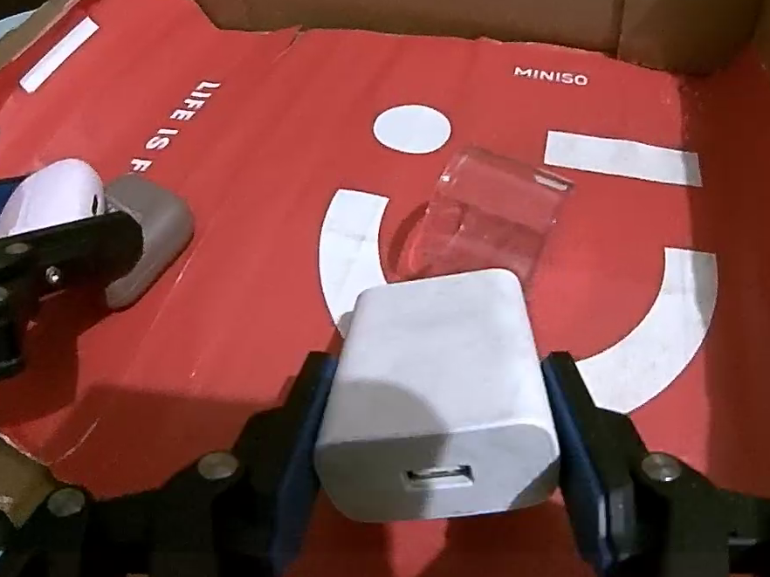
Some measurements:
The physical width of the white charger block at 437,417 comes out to 4 centimetres.
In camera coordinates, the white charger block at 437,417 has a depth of 9 centimetres.
